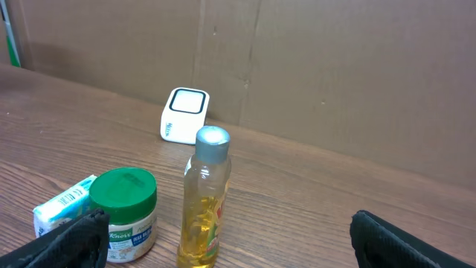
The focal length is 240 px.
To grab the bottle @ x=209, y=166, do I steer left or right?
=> From what I can see, left.
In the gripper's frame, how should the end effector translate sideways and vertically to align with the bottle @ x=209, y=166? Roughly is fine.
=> Move the gripper 0.02 meters to the left and 0.05 meters down.
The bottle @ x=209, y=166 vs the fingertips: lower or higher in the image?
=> In the image, the bottle @ x=209, y=166 appears higher than the fingertips.
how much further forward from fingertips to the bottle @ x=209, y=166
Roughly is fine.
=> Roughly 0.11 meters ahead of the tips.
